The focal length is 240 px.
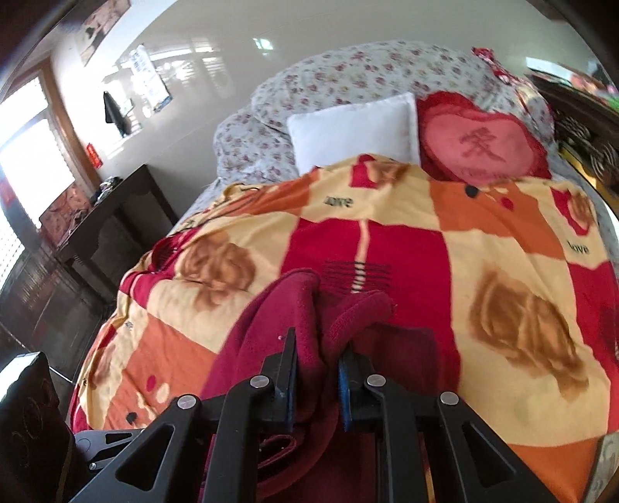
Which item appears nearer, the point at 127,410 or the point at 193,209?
the point at 127,410

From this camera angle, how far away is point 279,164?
76.6 centimetres

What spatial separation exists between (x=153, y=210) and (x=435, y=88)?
2.109m

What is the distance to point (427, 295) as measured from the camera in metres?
0.274

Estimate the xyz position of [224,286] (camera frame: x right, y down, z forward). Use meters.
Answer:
(-0.142, 0.018, 0.374)

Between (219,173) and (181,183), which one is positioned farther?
(181,183)

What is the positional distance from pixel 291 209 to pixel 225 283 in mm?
182

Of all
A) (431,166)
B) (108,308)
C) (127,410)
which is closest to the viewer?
(127,410)

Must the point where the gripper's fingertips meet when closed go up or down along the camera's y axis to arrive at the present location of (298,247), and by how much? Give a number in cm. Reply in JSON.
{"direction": "up", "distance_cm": 8.3}

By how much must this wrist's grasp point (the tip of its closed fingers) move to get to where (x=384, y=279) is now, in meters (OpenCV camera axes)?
(0.098, -0.030, 0.184)

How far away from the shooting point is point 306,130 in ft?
2.101

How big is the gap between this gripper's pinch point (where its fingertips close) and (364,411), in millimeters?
65

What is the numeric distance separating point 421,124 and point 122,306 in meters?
0.964

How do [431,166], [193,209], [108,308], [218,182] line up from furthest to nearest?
1. [108,308]
2. [218,182]
3. [193,209]
4. [431,166]

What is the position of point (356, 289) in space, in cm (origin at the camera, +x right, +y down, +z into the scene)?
(6.3, 2.0, 32.7)

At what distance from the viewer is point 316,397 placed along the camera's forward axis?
85 millimetres

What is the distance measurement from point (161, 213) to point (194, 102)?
3.379 feet

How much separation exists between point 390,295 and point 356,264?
74 millimetres

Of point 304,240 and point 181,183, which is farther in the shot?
point 181,183

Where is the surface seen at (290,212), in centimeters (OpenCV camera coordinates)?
(-3.9, -11.6, 43.2)

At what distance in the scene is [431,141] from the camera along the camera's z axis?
539mm

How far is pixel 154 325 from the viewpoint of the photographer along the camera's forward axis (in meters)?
0.373

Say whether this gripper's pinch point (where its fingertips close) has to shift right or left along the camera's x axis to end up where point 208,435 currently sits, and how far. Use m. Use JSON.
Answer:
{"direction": "left", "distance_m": 0.036}

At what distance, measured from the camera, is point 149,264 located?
56.3 cm

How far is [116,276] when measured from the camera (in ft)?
6.050

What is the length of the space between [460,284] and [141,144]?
6.421 ft

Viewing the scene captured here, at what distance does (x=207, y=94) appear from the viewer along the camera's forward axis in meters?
0.923
